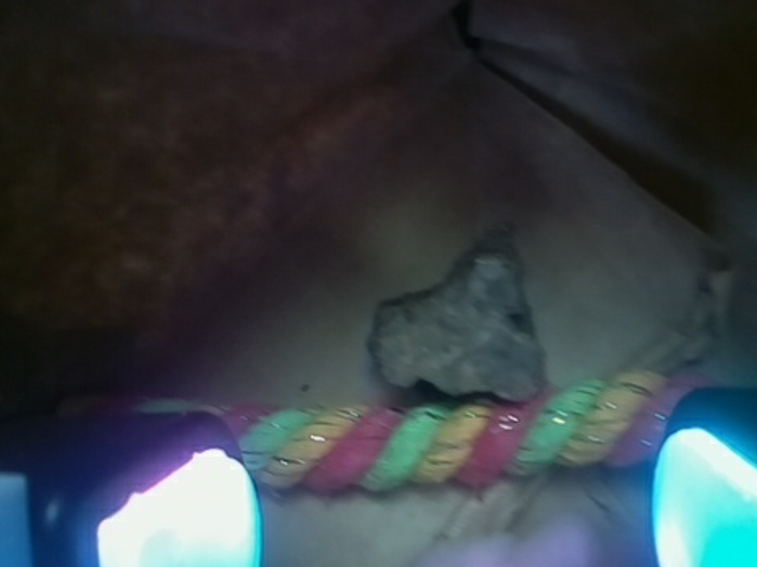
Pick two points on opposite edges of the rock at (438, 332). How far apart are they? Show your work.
Physical size ≈ 3.4 cm
Opposite edges: (368, 351), (528, 310)
Apparent size = sqrt((528 - 368)^2 + (351 - 310)^2) = 165 px
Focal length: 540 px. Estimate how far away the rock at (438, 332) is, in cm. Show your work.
Distance from the camera = focal length * physical size / apparent size = 540 * 3.4 / 165 = 11.1 cm
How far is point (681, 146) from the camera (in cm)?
13.2
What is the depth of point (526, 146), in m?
0.147
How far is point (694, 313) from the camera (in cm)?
12.3
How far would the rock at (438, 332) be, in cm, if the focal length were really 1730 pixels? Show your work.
Distance from the camera = focal length * physical size / apparent size = 1730 * 3.4 / 165 = 35.6 cm
